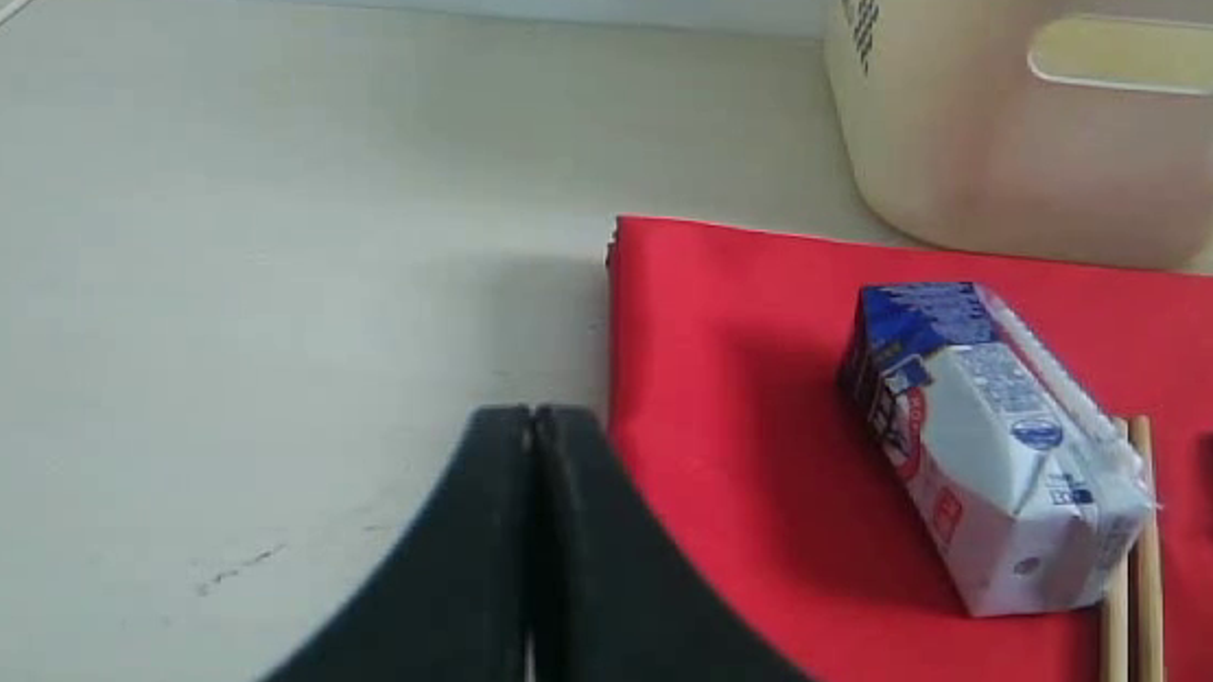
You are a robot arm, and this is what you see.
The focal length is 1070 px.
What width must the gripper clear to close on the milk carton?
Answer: 6.1 cm
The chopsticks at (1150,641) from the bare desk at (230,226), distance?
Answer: 37.3 cm
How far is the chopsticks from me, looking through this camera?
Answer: 30.7 cm
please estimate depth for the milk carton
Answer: 31.4 cm
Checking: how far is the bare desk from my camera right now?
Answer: 48.2 cm
